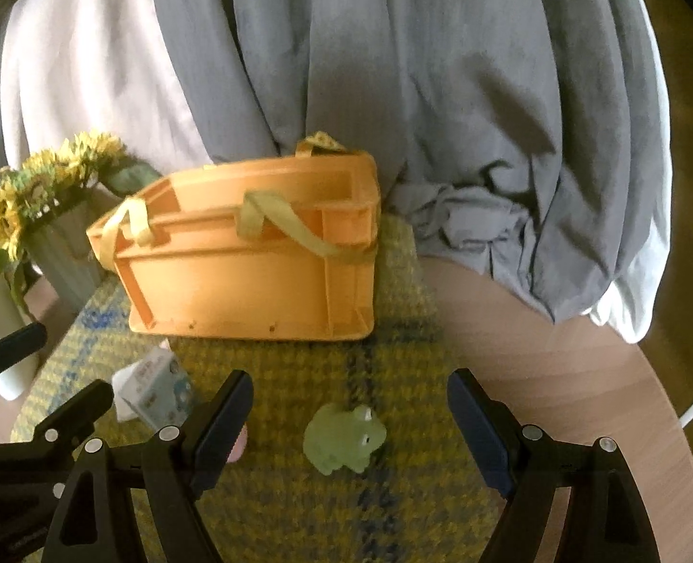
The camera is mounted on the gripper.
Query: What depth does the camera see the surface at (424,318) at?
Result: 30.9cm.
Query: What depth does the camera see the surface at (271,412) at?
Result: 22.1cm.
Query: What depth does the camera see the surface at (211,389) at?
Result: 23.5cm.
Query: What depth does the camera see the surface at (140,317) at?
Result: 26.9cm.
Query: What depth does the camera see the surface at (406,42) at?
Result: 29.2cm.
Query: What depth does the camera see the surface at (442,191) at?
Result: 42.3cm.
Query: Judging from the image, how far is the surface at (211,389) from the surface at (140,317)?
Result: 12.6cm.
Query: camera to the surface at (460,343) distance pls
Result: 28.3cm.
